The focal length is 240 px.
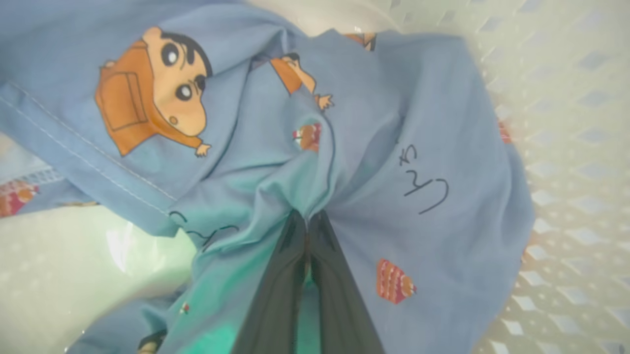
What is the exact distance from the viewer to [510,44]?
0.499ft

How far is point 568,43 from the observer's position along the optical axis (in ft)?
0.54

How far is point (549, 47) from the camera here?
160mm

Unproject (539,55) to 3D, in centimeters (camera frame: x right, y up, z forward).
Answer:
(15.6, 7.9, 15.9)

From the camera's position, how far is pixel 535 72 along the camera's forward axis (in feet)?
0.52

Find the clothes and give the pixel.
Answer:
[393, 122]

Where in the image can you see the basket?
(565, 147)

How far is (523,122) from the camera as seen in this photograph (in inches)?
6.34

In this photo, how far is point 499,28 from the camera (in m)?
0.15

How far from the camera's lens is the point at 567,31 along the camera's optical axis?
0.532ft

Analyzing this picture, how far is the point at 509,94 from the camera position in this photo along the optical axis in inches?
6.12
